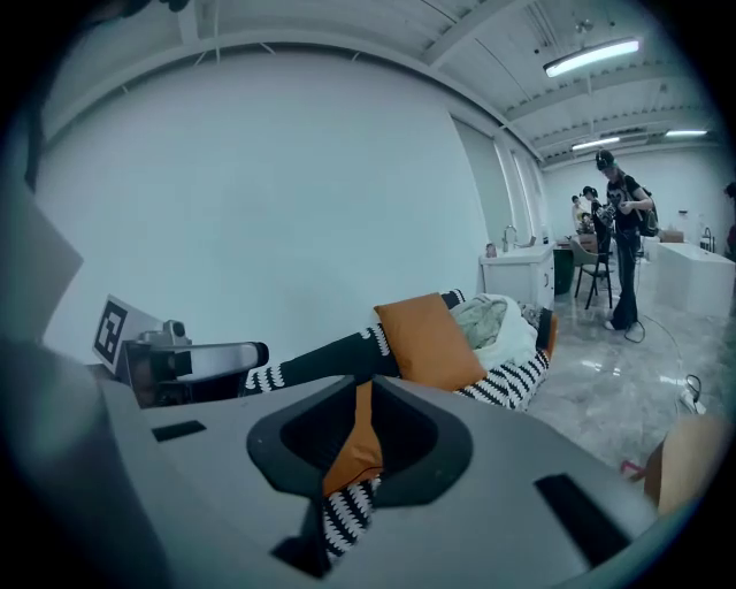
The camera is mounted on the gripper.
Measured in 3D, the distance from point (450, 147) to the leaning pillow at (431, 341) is 1.631m.
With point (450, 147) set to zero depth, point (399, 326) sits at -0.380m.
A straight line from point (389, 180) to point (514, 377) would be 1.242m long.
